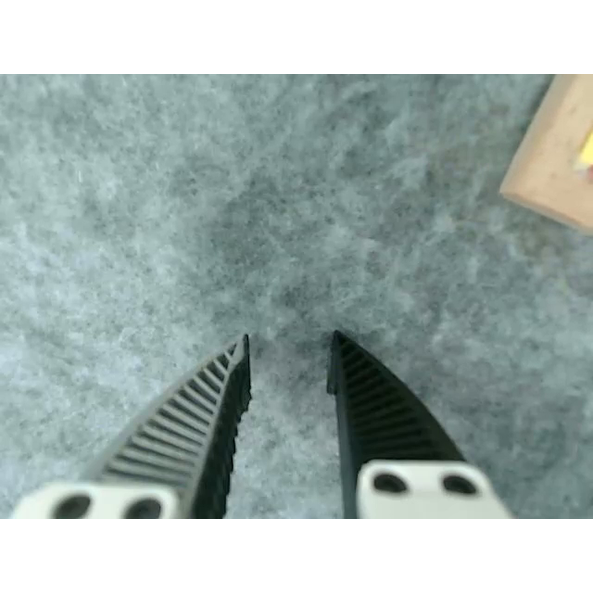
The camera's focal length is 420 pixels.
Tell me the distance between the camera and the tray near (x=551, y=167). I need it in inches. 3.9 in
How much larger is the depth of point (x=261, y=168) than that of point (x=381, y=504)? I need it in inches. 1.8 in
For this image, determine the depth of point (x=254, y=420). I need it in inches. 5.1 in
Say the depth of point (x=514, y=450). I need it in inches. 5.2 in
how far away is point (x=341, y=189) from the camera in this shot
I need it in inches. 4.3 in
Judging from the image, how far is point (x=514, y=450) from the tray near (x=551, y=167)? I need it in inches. 3.4 in
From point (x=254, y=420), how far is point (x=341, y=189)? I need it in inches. 2.9 in
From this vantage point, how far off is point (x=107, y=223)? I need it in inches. 4.4 in
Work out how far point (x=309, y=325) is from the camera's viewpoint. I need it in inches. 4.7 in
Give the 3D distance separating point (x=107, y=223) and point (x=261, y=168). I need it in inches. 1.7 in
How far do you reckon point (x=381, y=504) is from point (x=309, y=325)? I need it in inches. 2.5 in
